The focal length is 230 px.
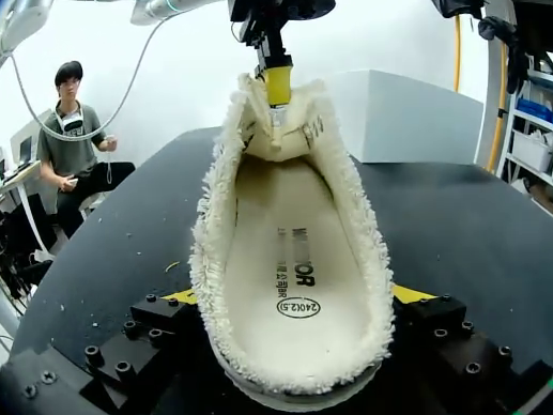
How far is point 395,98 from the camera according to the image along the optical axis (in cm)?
26.5

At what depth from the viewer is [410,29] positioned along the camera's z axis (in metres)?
1.035

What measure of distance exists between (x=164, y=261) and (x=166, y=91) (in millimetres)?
1541

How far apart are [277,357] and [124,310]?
105 millimetres

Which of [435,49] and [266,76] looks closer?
[266,76]

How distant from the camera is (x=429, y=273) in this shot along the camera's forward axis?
0.404 feet

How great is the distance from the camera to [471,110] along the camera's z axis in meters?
0.274

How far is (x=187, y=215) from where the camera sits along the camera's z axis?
200mm

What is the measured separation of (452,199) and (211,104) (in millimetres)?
1457

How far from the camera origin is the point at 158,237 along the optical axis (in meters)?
0.171

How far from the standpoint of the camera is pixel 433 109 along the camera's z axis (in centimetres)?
27.4

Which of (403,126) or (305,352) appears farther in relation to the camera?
(403,126)

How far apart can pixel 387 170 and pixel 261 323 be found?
0.923 ft

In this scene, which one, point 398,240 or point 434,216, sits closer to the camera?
point 398,240

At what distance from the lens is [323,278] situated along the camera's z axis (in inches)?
3.85

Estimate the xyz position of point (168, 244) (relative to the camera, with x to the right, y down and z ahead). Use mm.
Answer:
(-86, 29, 163)

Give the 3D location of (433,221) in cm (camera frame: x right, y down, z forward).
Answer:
(14.7, 1.4, 17.5)

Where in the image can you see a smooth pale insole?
(296, 273)
